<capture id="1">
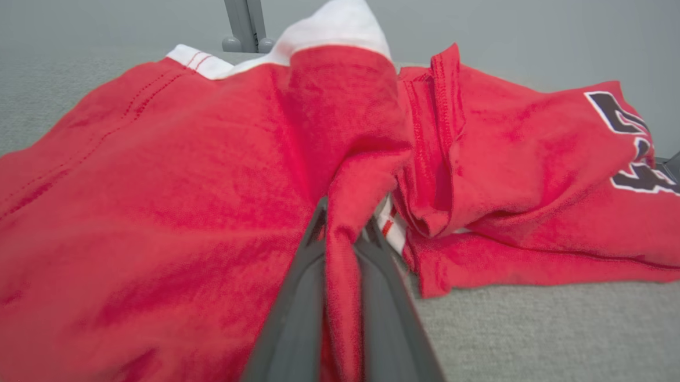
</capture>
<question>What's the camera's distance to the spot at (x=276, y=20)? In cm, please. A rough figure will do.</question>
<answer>51 centimetres</answer>
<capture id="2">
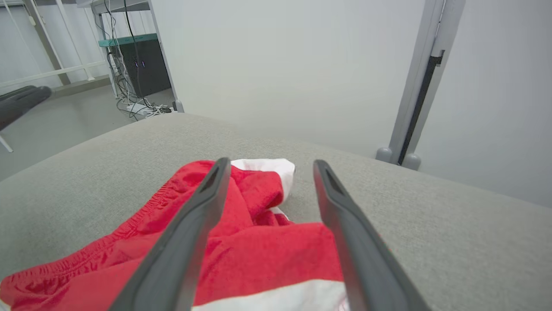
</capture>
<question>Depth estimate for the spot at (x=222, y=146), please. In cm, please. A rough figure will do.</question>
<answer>41 centimetres</answer>
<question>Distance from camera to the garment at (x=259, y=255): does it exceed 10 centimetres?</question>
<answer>Yep</answer>
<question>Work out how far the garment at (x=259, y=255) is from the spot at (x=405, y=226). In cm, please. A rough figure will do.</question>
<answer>18 centimetres</answer>
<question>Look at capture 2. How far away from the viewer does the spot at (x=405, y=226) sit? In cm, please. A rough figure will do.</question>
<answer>23 centimetres</answer>
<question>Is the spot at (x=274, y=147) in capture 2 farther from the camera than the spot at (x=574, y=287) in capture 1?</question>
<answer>Yep</answer>
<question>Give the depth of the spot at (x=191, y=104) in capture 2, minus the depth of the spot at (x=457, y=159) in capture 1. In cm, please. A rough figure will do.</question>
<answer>91 centimetres</answer>
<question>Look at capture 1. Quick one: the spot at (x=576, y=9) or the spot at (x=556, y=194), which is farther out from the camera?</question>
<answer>The spot at (x=576, y=9)</answer>
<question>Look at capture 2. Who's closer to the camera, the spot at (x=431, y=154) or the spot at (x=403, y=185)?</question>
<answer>The spot at (x=403, y=185)</answer>
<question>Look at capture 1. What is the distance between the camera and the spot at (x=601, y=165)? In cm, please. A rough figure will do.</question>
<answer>15 centimetres</answer>
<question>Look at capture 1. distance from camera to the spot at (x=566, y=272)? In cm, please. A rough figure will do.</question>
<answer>14 centimetres</answer>
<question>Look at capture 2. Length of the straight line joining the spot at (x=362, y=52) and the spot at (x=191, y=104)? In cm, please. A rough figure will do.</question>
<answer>81 centimetres</answer>
